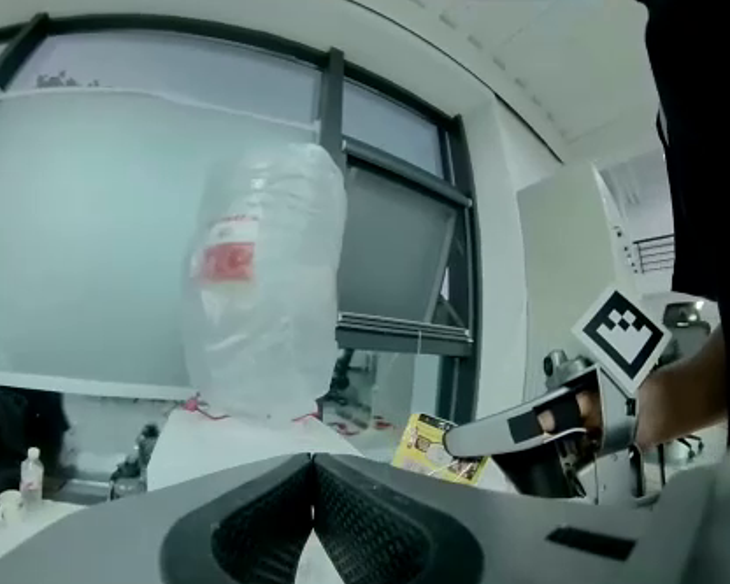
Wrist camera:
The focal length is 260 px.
1. Find a packet and give the pixel.
(420, 439)
2. For point (469, 463) and point (415, 269), which is farther from the camera? Reply in plain English.
Depth comparison of point (469, 463) and point (415, 269): the farther is point (415, 269).
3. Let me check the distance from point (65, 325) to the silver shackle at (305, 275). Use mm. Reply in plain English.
No silver shackle in view, so I can't say.
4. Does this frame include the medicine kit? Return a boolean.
False
5. Find the difference in distance from the camera, point (460, 414) versus point (348, 286). Use mm. Reply in plain English.
Taking point (348, 286) as the reference, point (460, 414) is farther away by 266 millimeters.
